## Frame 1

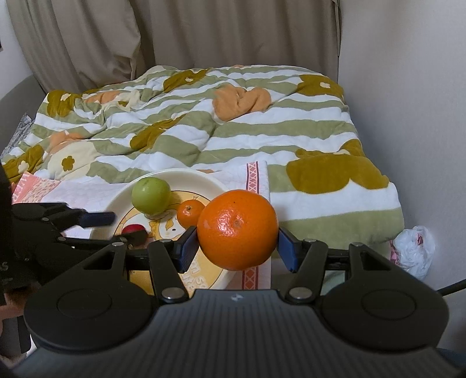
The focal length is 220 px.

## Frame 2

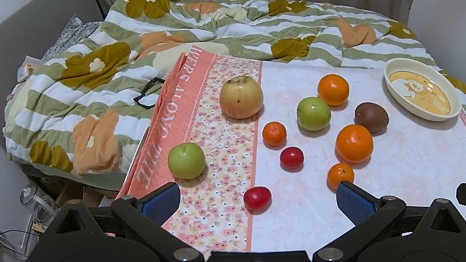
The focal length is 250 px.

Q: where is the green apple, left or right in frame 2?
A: right
